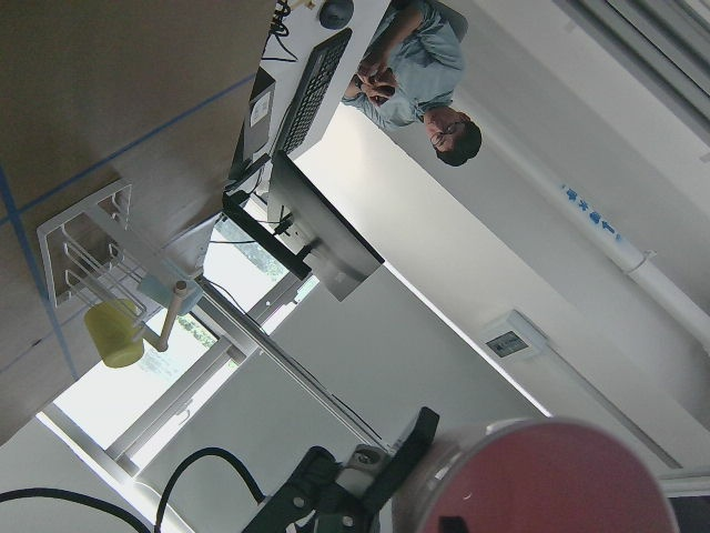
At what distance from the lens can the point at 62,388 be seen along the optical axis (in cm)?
119.1

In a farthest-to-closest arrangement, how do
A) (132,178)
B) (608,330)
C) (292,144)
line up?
(608,330), (292,144), (132,178)

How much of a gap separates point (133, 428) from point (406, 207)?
170.4 cm

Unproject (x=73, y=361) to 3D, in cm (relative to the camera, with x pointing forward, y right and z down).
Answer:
(111.1, -60.8, 19.9)

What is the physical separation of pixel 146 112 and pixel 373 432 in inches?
41.46

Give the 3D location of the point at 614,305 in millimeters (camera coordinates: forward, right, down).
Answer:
(2437, 1222, 173)

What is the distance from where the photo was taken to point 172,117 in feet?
2.257

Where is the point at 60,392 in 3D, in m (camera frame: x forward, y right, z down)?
(1.196, -0.686, 0.286)

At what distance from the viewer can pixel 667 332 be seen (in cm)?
248.6

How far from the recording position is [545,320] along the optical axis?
8.337 ft

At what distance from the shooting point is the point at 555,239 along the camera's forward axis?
96.39 inches

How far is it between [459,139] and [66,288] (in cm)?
160.0

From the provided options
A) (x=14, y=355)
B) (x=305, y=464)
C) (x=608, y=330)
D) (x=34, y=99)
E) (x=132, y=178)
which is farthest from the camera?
(x=608, y=330)

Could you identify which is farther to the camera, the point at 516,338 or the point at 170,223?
the point at 516,338

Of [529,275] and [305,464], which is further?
[529,275]

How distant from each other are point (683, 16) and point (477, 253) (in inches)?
83.81

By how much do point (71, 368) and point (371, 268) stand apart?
27.27 inches

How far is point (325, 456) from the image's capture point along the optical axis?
0.344 meters

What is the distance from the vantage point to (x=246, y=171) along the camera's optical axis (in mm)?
1284

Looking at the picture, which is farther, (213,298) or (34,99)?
(213,298)

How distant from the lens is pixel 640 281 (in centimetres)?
245.4

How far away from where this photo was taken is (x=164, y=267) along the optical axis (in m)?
0.649

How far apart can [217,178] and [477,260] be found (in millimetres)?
1790
